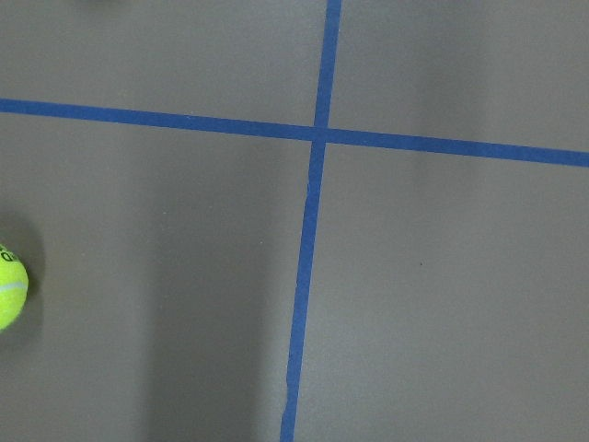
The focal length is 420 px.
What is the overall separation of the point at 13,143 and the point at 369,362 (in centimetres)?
31.0

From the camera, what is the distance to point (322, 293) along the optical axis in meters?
0.31

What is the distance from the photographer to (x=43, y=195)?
317 millimetres

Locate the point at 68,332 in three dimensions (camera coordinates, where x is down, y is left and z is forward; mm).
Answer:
(86, 172, 322)

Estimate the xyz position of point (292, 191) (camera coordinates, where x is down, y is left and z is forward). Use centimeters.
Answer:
(-2.0, 0.2, 30.6)

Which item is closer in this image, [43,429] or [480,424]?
[480,424]

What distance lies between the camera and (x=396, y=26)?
29.4cm

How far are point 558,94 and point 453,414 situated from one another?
0.24 metres

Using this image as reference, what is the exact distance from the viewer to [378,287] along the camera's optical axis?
0.31 metres

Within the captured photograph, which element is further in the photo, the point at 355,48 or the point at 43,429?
the point at 43,429

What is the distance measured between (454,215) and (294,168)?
0.12 m

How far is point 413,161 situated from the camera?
0.982 feet

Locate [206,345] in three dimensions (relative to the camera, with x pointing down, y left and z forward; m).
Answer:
(0.094, 0.066, 0.316)

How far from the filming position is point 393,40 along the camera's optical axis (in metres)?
0.29

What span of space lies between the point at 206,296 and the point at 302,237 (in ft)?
0.28

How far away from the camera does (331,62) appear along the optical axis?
29.9cm

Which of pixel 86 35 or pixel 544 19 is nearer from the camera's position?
pixel 544 19

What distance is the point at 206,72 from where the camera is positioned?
1.000 feet

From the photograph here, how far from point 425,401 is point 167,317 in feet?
0.66

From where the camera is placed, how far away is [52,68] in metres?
0.31

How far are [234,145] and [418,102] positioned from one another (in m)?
0.13
